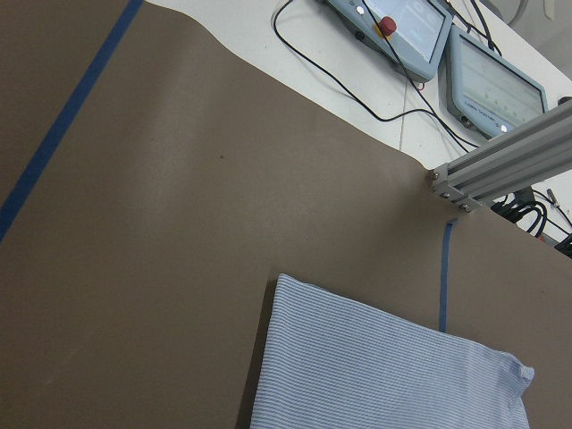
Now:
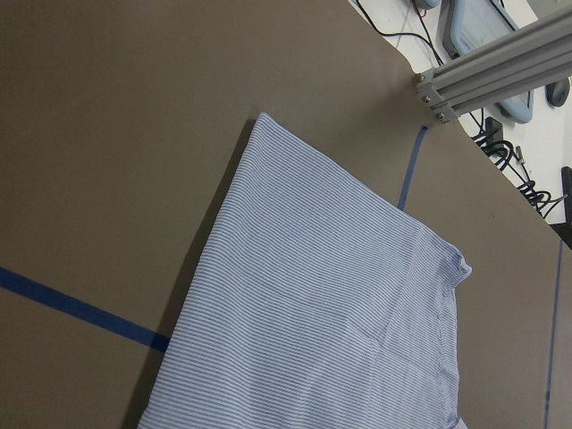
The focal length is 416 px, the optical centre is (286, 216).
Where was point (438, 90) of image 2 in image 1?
[455, 186]
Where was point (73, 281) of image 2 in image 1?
out of view
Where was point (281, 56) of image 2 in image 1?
[290, 205]
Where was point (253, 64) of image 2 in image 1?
[263, 225]
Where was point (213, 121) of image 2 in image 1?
[233, 301]
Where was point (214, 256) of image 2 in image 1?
out of view
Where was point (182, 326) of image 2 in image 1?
out of view
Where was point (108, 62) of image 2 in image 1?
[120, 278]
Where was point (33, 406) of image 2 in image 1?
out of view
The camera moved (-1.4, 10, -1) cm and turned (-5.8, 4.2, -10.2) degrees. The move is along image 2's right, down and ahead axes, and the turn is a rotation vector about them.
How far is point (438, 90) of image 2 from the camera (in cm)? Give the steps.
In image 1: (455, 186)
Lens distortion: small
Corrected for the turn = (455, 186) rotated by (5.8, -4.2, 10.2) degrees = (428, 172)
Shift in y = 172 - 90 = 82 px
Pixels from centre = 172 - 216 = -44 px
Depth = (focal length * move down - pixels from centre * move ahead) / shift = (416 * 10 - (-44) * (-1)) / 82 = (4160 - 44) / 82 = 4116 / 82 = 50.2 cm
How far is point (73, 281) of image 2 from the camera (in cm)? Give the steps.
In image 1: out of view, so can't triangulate
Depth: about 25.9 cm
